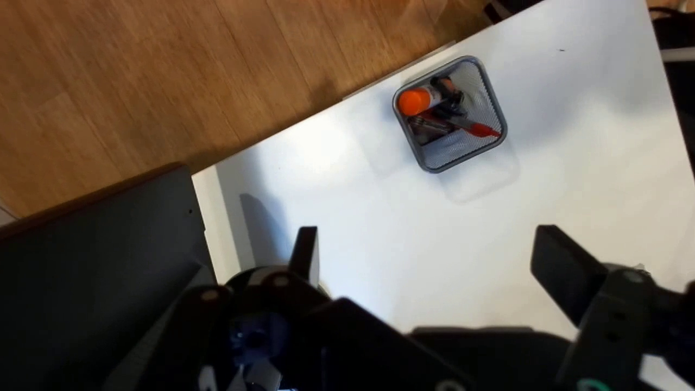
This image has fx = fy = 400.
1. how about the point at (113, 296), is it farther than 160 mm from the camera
Yes.
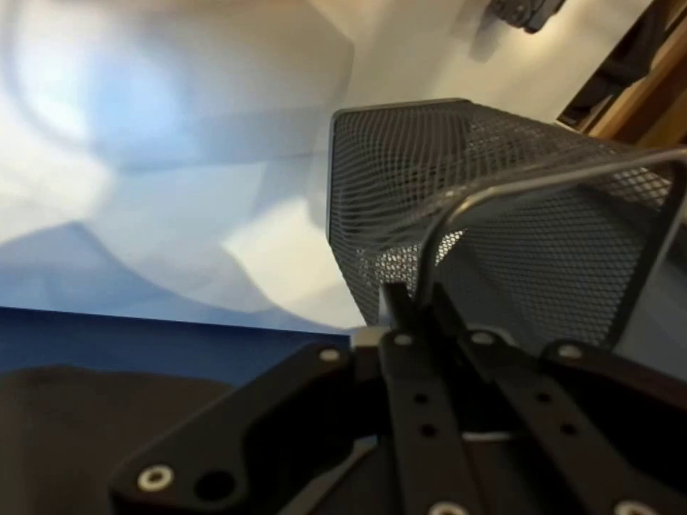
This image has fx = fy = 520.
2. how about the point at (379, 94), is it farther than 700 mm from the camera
No.
